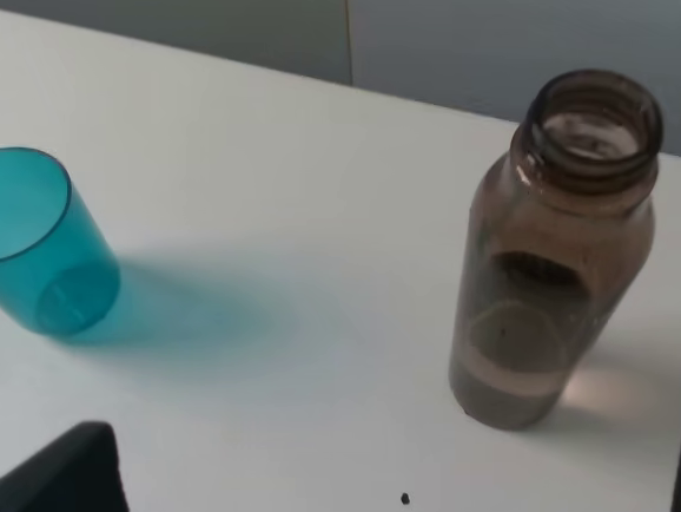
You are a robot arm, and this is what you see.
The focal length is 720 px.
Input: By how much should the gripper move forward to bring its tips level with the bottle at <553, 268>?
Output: Approx. 12.7cm.
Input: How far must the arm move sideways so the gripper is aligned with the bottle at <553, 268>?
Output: Right: 6.1cm.
